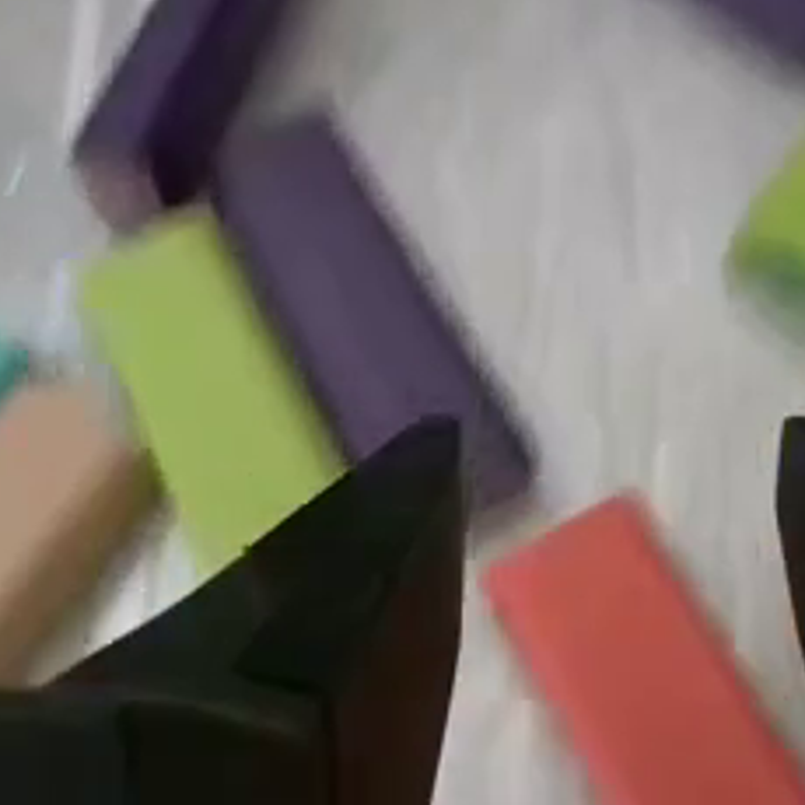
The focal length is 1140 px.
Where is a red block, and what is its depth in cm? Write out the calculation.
Location: (670, 691)
Opposite edges: (590, 776), (750, 689)
Apparent size = √((750 − 590)² + (776 − 689)²) = 182 px
Real size ≈ 2.3 cm
Depth = focal length × real size / apparent size = 1140 × 2.3 / 182 = 14.4 cm
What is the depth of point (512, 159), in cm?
20.9
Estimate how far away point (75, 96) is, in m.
0.22
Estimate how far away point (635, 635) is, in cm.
14.8
